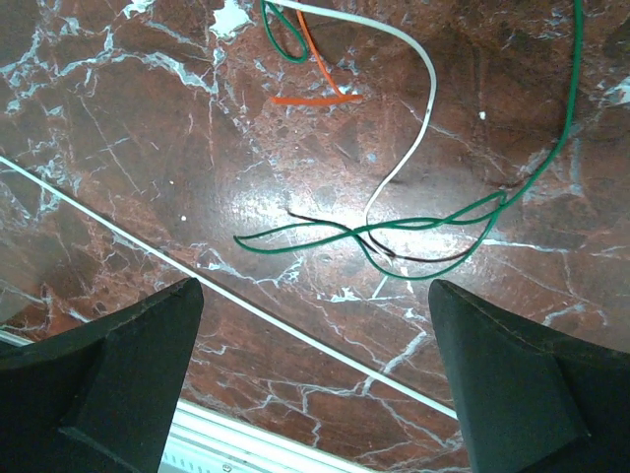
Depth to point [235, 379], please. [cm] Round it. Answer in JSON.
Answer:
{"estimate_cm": 32}
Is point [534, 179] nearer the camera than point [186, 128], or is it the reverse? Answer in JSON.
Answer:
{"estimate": "point [534, 179]"}
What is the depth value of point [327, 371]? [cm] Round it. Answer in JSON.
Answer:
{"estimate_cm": 28}
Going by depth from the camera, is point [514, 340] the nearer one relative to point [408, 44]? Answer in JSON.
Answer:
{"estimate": true}
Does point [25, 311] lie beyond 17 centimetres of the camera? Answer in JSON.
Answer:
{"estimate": true}
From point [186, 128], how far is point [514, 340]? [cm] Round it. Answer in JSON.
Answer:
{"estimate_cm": 20}
